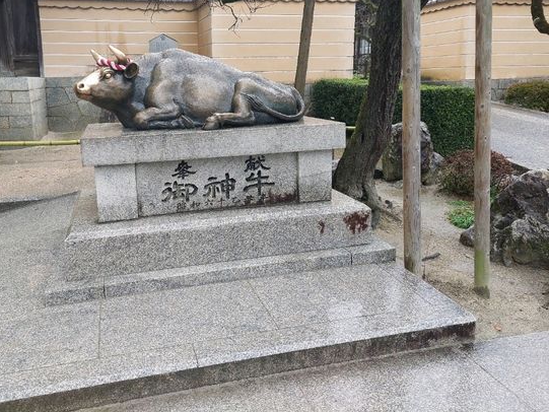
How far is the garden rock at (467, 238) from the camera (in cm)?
536.3
